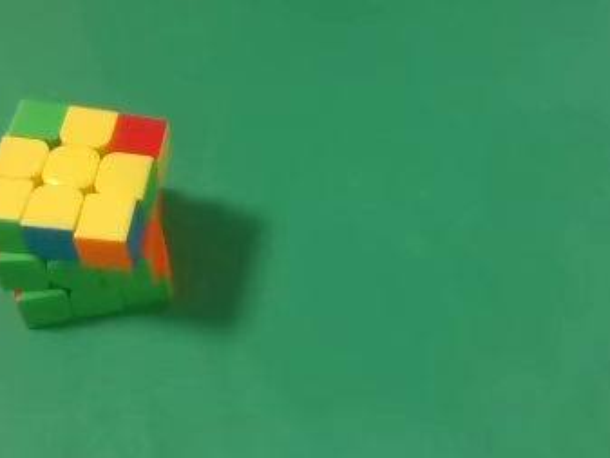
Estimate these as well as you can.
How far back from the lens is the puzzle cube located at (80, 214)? Approx. 0.37 metres.
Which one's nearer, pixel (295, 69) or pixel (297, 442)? Pixel (297, 442).
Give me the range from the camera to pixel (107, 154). Approx. 0.39 metres.
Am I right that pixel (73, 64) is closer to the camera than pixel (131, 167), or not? No.
